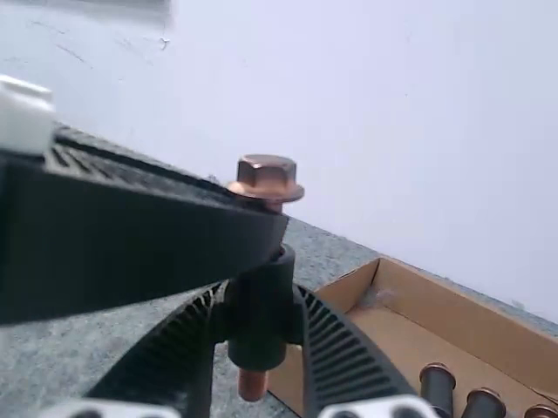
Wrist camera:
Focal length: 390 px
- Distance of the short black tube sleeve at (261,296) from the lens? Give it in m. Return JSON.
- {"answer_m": 0.113}
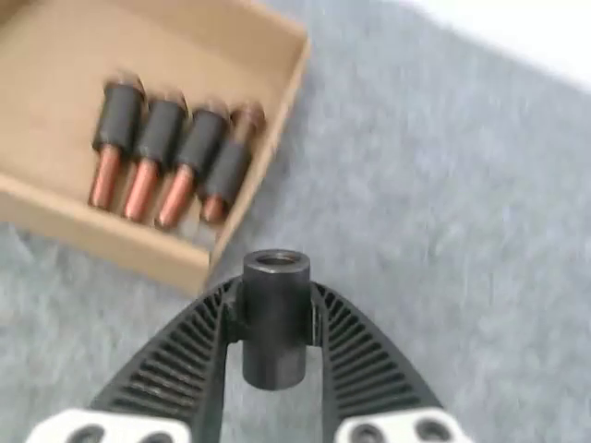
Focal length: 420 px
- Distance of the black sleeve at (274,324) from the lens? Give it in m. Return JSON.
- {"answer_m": 0.113}
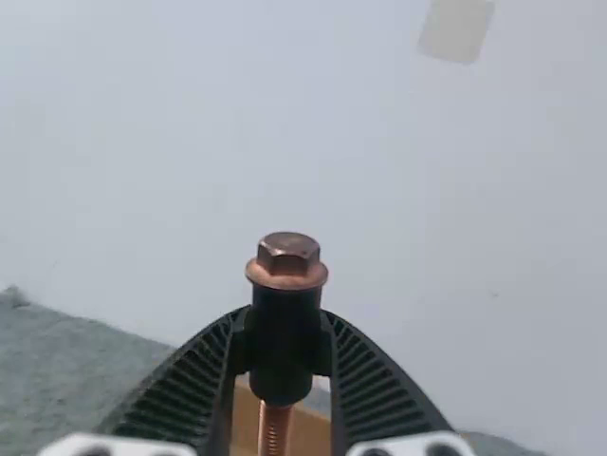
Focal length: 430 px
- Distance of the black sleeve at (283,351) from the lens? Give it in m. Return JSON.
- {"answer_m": 0.115}
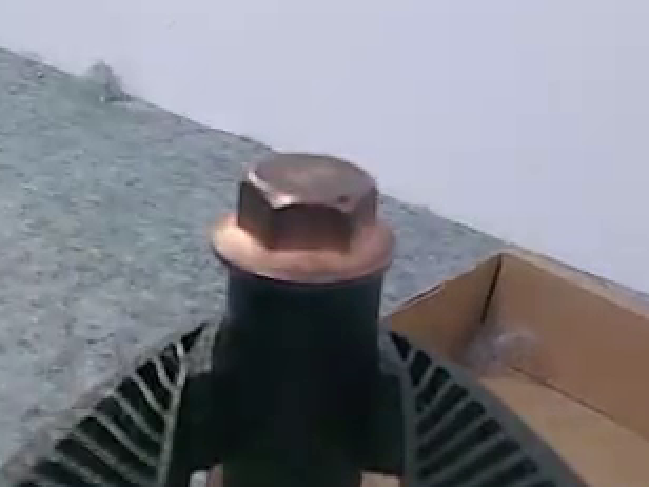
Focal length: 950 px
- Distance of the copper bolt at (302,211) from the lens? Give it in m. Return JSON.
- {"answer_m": 0.108}
